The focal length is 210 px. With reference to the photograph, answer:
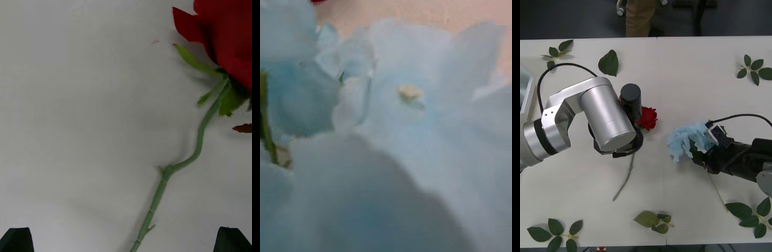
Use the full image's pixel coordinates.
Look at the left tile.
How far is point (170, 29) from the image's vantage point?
0.435 feet

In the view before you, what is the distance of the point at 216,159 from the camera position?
0.532 feet

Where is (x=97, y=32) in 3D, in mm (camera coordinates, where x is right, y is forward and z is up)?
(-18, 133, 60)

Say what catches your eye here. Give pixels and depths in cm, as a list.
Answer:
- stem (158, 200): 17.4 cm

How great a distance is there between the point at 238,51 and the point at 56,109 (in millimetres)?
118

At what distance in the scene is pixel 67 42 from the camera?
135mm

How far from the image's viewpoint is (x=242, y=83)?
10.6 cm

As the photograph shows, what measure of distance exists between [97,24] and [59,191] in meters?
0.132

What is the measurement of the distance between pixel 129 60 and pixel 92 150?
7.2cm

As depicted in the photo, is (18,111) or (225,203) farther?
(225,203)

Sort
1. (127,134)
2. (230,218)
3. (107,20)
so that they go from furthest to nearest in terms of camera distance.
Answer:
1. (230,218)
2. (127,134)
3. (107,20)

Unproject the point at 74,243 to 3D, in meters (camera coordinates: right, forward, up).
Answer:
(-0.048, 0.190, -0.112)

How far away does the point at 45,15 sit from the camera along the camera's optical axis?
130 millimetres

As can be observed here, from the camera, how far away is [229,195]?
0.173m

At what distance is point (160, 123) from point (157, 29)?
6.3 cm

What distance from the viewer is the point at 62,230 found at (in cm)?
18.5

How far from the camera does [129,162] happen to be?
0.534 feet

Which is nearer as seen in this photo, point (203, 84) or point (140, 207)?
point (203, 84)
